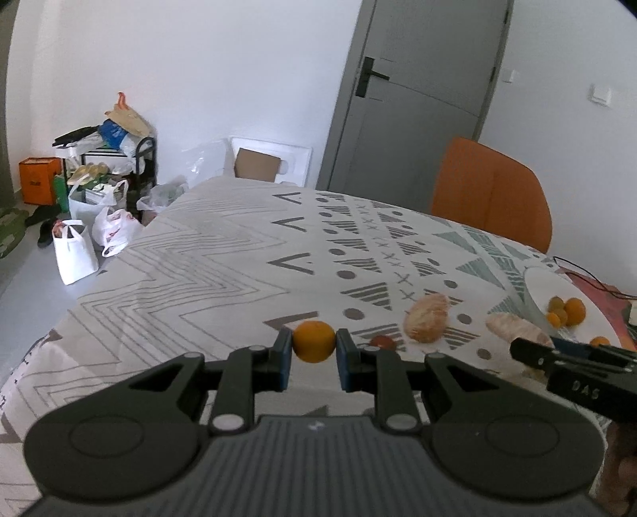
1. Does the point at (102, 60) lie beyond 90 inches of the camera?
No
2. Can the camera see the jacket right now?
No
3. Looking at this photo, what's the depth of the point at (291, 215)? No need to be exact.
15 inches
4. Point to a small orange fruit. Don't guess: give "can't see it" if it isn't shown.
(313, 341)
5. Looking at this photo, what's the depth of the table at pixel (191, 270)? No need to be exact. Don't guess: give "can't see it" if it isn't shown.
10 inches
